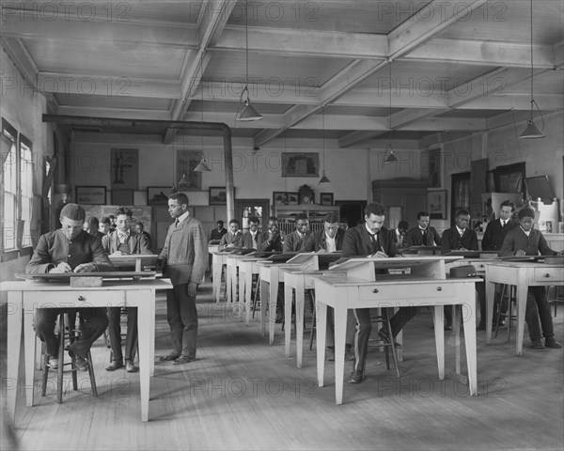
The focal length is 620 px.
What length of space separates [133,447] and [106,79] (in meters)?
9.34

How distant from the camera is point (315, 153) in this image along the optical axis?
65.5 feet

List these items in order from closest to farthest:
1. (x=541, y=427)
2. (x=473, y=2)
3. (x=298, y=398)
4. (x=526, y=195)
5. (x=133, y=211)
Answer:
(x=541, y=427) < (x=298, y=398) < (x=473, y=2) < (x=526, y=195) < (x=133, y=211)

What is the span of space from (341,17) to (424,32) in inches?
44.3

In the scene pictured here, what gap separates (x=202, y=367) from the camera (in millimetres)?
5863

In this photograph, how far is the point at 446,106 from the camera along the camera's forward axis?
13352mm

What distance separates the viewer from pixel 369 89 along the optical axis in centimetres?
1297

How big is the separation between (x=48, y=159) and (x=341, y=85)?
593cm

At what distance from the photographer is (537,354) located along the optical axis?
6.36 m

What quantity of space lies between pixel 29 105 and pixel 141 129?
6549 mm

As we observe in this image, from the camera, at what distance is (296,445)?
12.1ft

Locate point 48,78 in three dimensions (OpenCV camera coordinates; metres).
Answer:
(-4.29, -2.70, 11.38)

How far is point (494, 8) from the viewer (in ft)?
26.6

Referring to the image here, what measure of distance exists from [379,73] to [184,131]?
775 centimetres

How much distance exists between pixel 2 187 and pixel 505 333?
6.73m

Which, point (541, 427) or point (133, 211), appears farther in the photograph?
point (133, 211)

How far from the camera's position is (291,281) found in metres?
6.12

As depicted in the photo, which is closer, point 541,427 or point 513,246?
point 541,427

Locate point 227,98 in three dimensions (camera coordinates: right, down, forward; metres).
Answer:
(-1.09, -2.53, 12.31)

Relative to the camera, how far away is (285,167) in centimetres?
1972

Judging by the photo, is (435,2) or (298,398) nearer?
(298,398)

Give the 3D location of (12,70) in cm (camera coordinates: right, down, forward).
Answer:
(-420, -241, 966)

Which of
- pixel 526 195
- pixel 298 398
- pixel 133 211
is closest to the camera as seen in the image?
pixel 298 398
